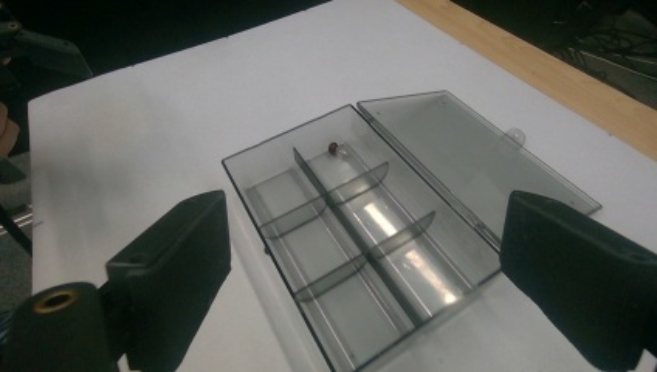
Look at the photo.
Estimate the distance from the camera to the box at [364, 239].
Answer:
The box at [364, 239] sits about 10.4 inches away.
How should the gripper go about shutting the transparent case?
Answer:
Swing the hinged lid over gently
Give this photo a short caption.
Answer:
Open divided box before a gripper
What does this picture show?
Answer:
A clear plastic compartment box lies open on a white tabletop between two dark gripper fingers, with one small dark reddish object inside it.
